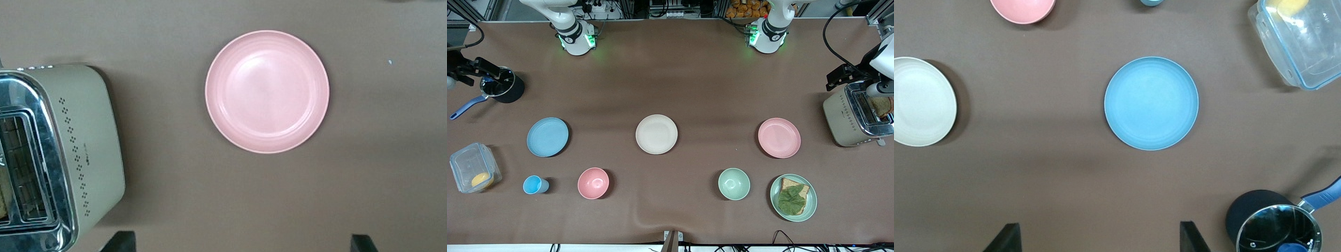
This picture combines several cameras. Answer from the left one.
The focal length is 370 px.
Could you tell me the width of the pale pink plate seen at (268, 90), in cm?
19.9cm
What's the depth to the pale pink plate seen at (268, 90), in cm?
59.9cm
